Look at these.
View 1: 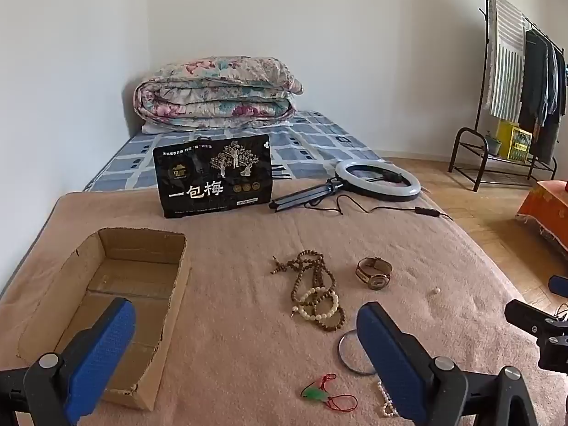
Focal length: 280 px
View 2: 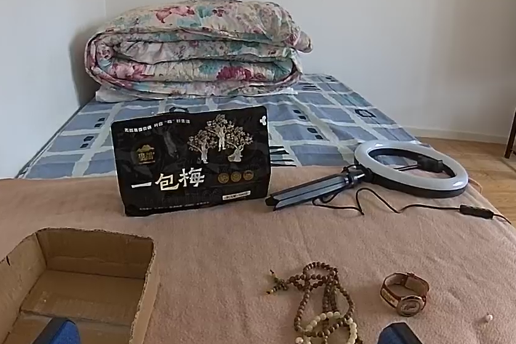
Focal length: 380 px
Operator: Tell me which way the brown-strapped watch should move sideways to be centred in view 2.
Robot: left
